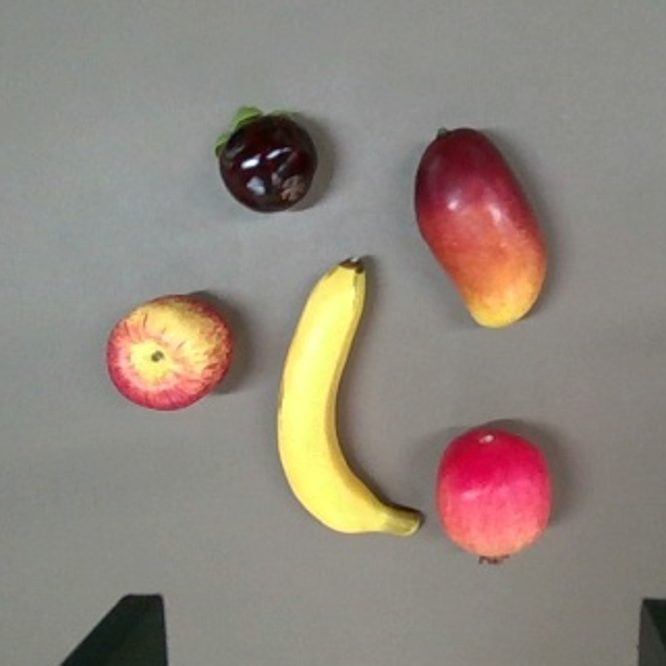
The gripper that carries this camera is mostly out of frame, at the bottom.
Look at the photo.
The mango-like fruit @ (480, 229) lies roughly thirty-three centimetres from the fingertips.
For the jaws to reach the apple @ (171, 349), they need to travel sixteen centimetres left, two centimetres up and thirty-four centimetres forward.
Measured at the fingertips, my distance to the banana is thirty-eight centimetres.
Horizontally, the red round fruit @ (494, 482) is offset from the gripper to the right.
